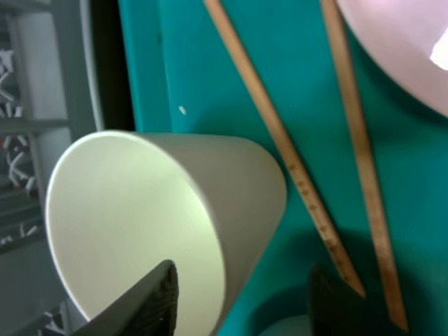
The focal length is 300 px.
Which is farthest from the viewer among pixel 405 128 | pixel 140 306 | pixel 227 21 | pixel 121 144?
pixel 227 21

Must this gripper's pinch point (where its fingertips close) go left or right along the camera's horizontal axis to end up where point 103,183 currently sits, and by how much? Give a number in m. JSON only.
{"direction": "left", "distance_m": 0.051}

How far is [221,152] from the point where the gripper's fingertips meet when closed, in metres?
0.044

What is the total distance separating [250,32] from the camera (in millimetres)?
152

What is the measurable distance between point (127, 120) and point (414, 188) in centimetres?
15.5

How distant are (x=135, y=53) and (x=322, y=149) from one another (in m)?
0.116

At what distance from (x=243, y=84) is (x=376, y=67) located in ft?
0.211

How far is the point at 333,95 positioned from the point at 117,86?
0.117 meters

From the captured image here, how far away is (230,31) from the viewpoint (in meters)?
0.154

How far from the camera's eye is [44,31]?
14.3 cm

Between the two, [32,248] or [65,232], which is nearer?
[65,232]

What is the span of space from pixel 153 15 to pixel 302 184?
0.126 m

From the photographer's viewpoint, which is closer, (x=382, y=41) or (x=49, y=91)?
(x=382, y=41)

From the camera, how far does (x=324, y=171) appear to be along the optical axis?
14.7 centimetres

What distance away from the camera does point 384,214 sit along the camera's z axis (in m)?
0.137

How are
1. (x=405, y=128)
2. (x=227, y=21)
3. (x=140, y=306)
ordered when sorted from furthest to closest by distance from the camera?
(x=227, y=21), (x=405, y=128), (x=140, y=306)

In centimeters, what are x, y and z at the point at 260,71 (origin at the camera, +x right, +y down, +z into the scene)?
(1.8, -4.9, 15.3)

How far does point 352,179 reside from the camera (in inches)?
5.56

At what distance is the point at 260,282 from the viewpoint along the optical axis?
17.6 cm

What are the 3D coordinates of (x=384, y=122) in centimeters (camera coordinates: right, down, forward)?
(7.2, -2.0, 13.0)

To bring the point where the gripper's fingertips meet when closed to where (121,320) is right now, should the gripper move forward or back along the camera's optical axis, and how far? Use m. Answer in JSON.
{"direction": "back", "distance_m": 0.034}

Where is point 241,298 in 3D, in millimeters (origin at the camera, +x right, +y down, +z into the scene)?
(11, 80, 185)

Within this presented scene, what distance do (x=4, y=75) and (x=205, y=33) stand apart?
15.3cm

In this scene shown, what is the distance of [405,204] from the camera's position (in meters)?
0.133

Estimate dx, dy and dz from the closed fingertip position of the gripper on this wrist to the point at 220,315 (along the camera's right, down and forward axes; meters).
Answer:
(-0.006, 0.008, -0.008)

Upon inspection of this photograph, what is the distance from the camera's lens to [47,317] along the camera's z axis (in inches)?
5.88
